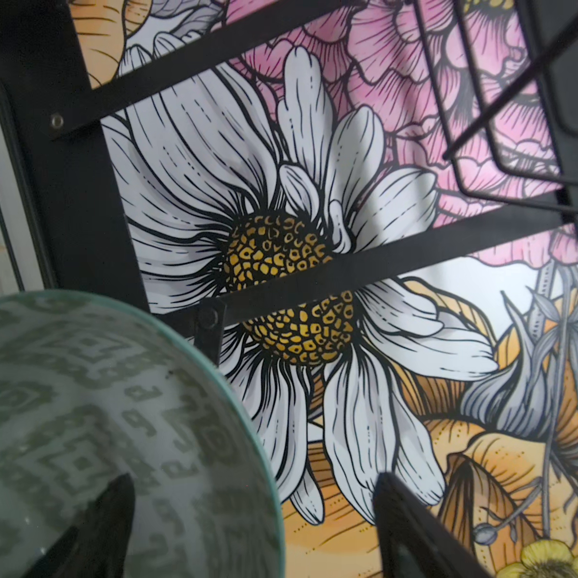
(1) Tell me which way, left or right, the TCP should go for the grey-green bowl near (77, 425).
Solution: Left
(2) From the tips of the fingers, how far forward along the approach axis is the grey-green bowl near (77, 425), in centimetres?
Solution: 3.5 cm
